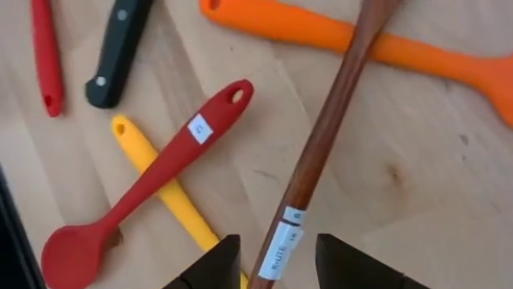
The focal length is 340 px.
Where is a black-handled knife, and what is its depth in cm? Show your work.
Location: (102, 88)
Opposite edges: (102, 46), (134, 56)
Size in pixels = sqrt((134 - 102)^2 + (56 - 46)^2) = 34 px
Physical size: about 1.9 cm
Distance = focal length * physical size / size in pixels = 340 * 1.9 / 34 = 19.0 cm
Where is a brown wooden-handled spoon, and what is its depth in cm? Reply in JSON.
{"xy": [286, 233], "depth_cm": 15.8}
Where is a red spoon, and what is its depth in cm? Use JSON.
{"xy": [74, 245], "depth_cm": 22.8}
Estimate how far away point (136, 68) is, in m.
0.207
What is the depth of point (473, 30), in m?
0.141
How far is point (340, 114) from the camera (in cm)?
15.4
